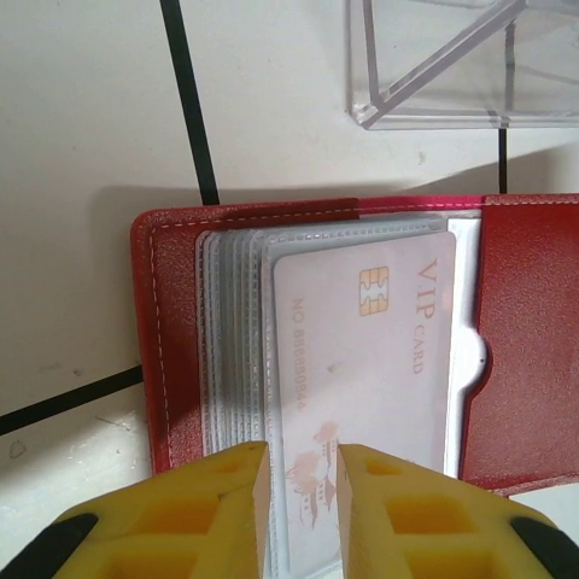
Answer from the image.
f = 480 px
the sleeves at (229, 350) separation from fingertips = 0.03 m
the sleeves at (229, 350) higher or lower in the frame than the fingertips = higher
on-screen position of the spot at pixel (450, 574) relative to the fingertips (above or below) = below
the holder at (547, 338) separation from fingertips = 0.10 m
